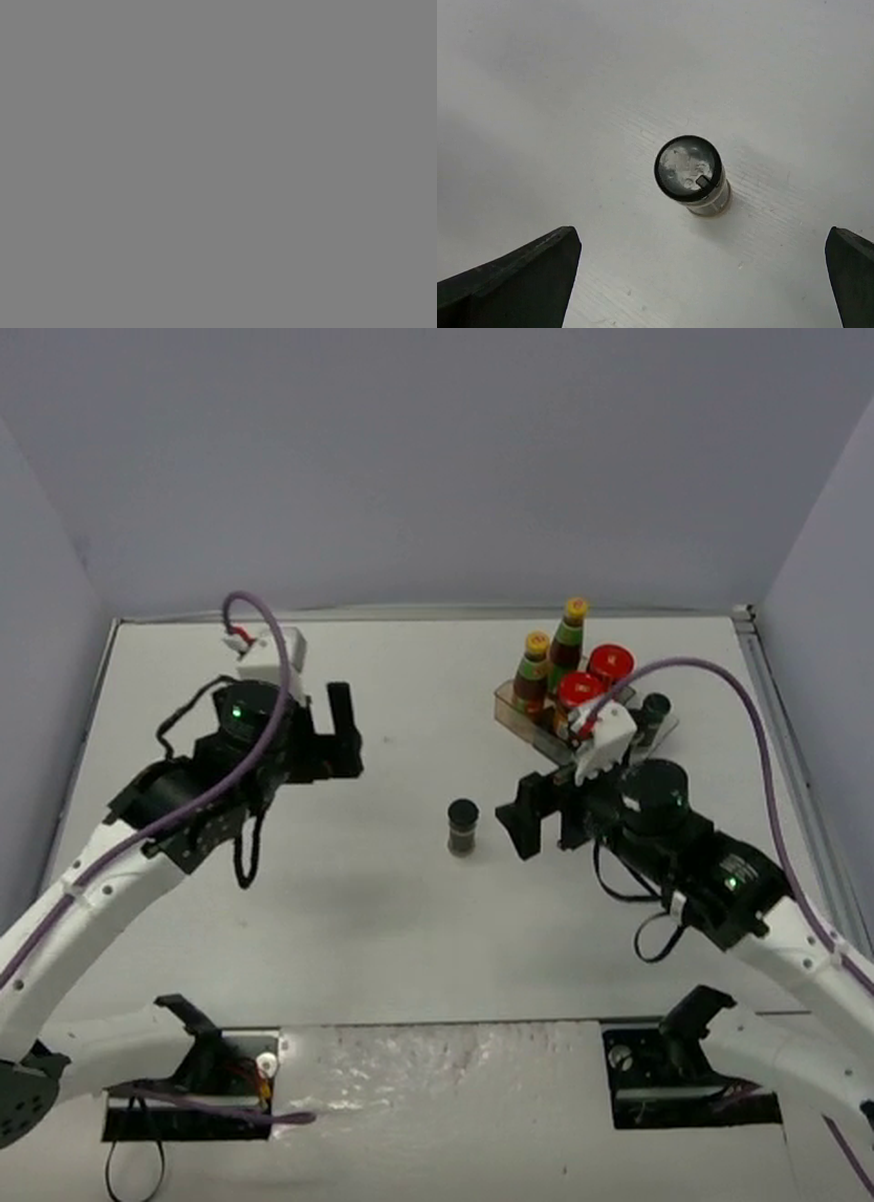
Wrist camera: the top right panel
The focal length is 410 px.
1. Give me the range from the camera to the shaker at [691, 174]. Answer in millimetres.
Somewhere near 239 mm.
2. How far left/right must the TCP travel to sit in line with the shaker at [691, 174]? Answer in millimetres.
It comes to 5 mm to the left.
